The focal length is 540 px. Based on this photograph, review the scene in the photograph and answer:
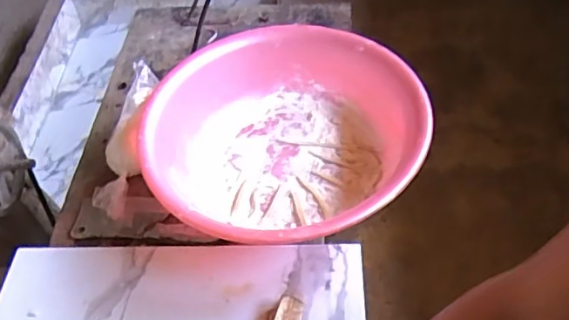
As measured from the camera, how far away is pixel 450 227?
1.788 m

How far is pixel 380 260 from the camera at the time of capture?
1.707 m

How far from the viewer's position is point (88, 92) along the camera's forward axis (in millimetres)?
2387

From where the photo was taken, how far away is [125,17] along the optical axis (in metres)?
2.687

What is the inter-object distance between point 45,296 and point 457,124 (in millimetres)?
1625

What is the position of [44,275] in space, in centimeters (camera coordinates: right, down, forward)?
(-34.0, 16.3, 77.3)

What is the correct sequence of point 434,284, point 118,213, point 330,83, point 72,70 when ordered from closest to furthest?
point 118,213 → point 330,83 → point 434,284 → point 72,70

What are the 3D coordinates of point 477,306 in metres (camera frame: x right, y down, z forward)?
(0.147, 0.111, 0.414)

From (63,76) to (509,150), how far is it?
6.337 ft

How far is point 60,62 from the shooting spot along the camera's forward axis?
7.876ft

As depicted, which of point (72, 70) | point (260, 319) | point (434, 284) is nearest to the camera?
point (260, 319)

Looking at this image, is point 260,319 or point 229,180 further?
point 229,180

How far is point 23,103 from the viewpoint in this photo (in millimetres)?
2132

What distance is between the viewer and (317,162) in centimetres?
87.4

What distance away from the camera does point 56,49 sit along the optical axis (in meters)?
2.356

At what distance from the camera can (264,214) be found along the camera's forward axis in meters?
0.818

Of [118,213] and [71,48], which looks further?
[71,48]

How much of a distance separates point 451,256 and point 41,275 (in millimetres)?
1329

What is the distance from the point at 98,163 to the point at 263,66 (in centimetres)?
33.3

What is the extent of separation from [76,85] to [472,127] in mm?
1736

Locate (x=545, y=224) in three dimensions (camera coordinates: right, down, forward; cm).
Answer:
(86.2, 21.1, 178.5)

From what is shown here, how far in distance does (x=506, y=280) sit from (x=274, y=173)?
0.502 m

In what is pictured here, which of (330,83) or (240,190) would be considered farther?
(330,83)
